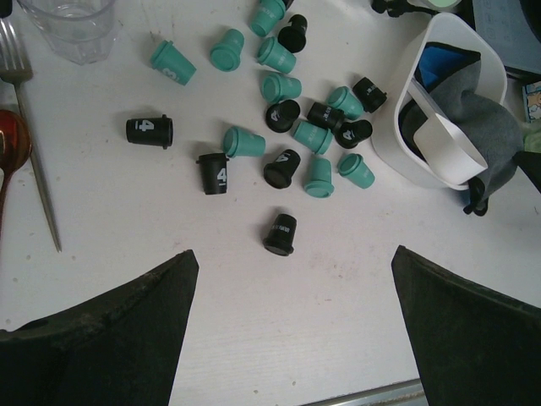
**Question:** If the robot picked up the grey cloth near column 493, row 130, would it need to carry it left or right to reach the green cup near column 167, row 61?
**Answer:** left

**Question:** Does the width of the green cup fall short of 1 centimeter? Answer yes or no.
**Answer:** no

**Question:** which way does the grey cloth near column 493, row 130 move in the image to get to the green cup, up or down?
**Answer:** up

